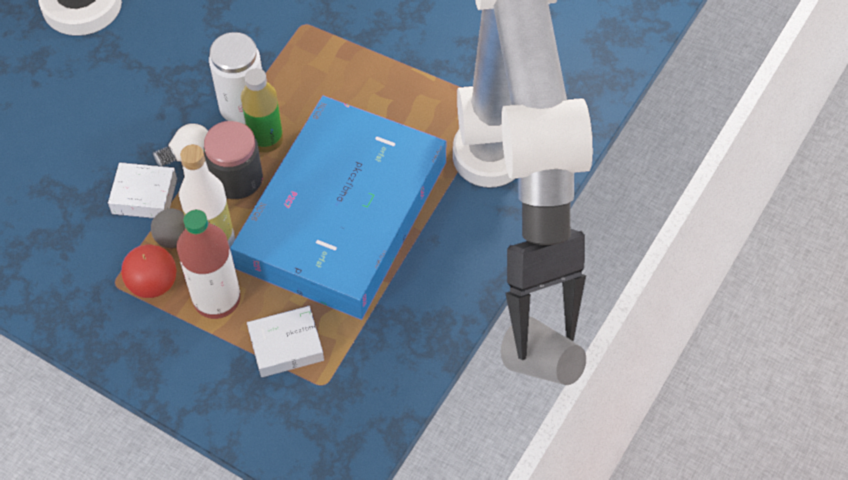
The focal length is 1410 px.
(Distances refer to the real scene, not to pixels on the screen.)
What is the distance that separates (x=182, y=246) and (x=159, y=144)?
33.1cm

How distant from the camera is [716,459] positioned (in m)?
2.604

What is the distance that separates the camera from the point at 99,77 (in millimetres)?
2184

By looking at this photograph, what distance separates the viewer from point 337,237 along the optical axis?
1.964m

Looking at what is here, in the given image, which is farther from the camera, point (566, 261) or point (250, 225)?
point (250, 225)

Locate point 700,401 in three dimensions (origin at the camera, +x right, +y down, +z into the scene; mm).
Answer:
(523, 306, 2664)

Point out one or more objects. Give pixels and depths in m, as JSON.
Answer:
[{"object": "box", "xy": [340, 206], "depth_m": 1.990}, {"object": "cup", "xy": [545, 355], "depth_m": 1.641}]

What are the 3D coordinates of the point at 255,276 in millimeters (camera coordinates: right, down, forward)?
(-239, 52, 1995)

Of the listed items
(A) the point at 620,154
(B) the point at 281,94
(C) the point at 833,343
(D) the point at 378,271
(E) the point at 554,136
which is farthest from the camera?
(A) the point at 620,154

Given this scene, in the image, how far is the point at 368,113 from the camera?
207.4 cm

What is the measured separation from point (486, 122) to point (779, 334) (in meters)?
1.041

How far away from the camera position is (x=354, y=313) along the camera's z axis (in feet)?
6.412

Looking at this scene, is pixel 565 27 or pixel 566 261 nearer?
pixel 566 261

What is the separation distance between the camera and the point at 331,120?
6.783 feet

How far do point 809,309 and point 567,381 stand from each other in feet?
4.149

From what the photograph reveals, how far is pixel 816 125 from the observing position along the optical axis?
9.822 feet

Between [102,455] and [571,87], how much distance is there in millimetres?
1131

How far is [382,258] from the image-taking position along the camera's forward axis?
1.946m
